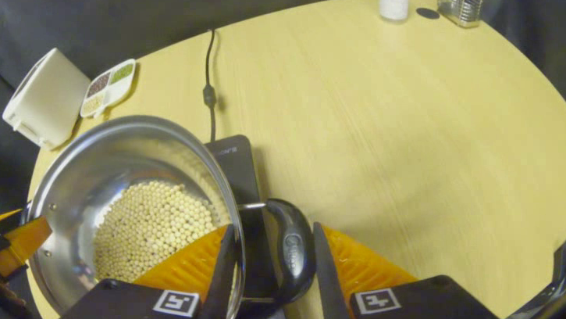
Of the two, the spot at column 77, row 164 and the spot at column 197, row 270, the one nearest the camera is the spot at column 197, row 270.
From the viewpoint, the spot at column 478, row 141 is farther than the spot at column 106, row 282 by approximately 20 cm.
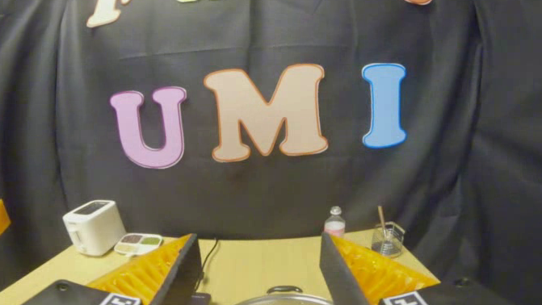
Of the two, the spot at column 50, row 82 and the spot at column 464, row 109, the one nearest the camera is the spot at column 50, row 82.
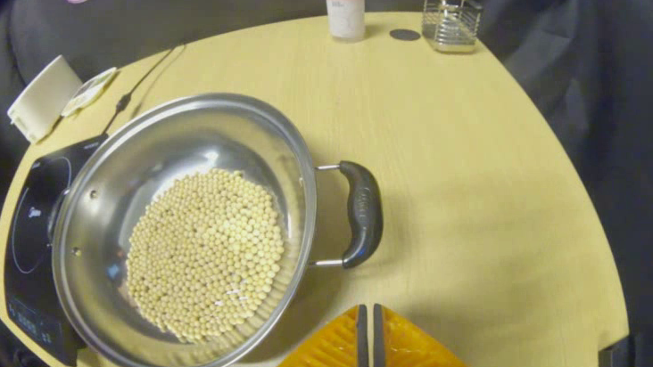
Of the two, the spot at column 384, row 270 and the spot at column 324, row 222, the one nearest the camera is the spot at column 384, row 270.
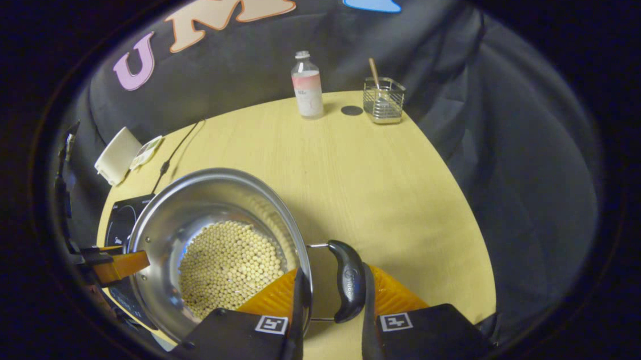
Of the two, the spot at column 376, row 211 and the spot at column 307, row 73, the one nearest the camera is the spot at column 376, row 211.
